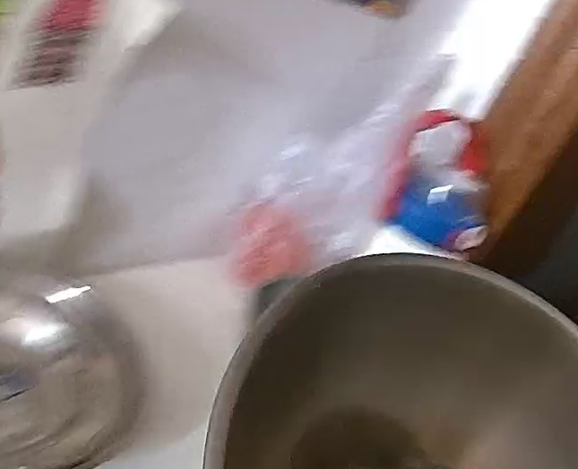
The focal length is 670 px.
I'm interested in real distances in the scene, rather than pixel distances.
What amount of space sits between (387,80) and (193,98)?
0.215 m

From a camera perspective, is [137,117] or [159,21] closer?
[159,21]

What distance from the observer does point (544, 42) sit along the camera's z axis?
56.3cm

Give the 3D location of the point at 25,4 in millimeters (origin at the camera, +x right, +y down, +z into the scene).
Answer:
(-133, -128, 321)

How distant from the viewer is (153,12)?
0.365m

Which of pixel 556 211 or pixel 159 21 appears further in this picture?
pixel 556 211

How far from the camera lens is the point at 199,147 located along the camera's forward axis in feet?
1.616

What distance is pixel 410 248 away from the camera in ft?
1.744

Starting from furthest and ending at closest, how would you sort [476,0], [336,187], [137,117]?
[476,0] > [336,187] > [137,117]

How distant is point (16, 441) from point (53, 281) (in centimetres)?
11.7

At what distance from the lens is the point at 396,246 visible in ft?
1.745

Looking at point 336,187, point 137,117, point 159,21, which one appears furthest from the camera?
point 336,187

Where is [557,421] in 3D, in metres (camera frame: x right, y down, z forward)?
(0.092, 0.059, 0.207)

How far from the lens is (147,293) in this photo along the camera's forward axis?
491 millimetres

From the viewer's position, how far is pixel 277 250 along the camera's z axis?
0.520 metres

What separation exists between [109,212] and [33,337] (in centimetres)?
12.0

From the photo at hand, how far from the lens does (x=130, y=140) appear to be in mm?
442

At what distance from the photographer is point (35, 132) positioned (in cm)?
38.1

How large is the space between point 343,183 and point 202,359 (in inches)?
6.35

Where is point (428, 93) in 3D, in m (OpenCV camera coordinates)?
(0.109, -0.115, 0.519)

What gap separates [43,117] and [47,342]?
0.445 feet

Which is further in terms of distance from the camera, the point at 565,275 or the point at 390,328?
the point at 565,275

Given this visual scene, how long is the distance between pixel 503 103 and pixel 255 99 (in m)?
0.240
